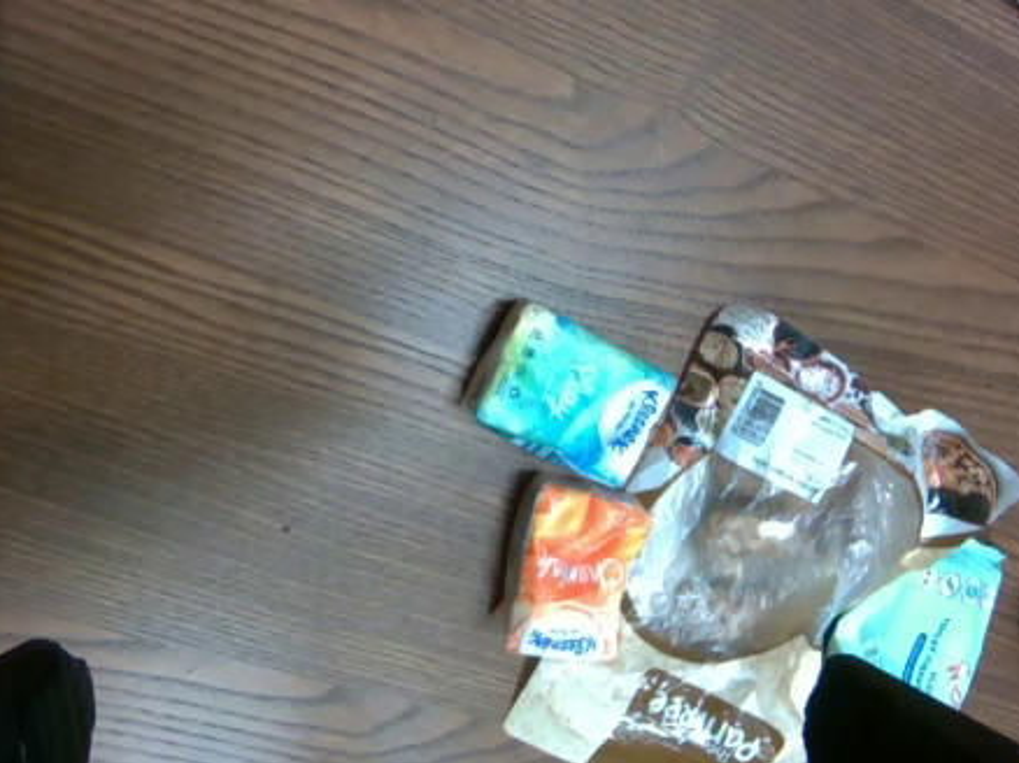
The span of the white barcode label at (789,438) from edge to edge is 4.8 centimeters.
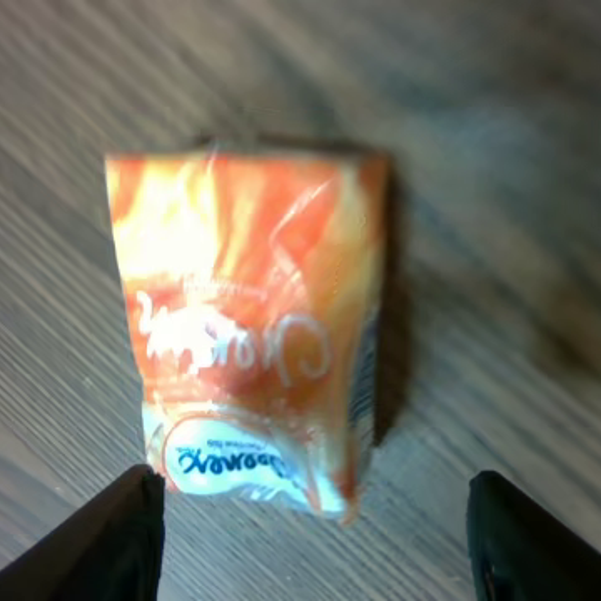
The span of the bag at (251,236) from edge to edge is 4.9 centimeters.
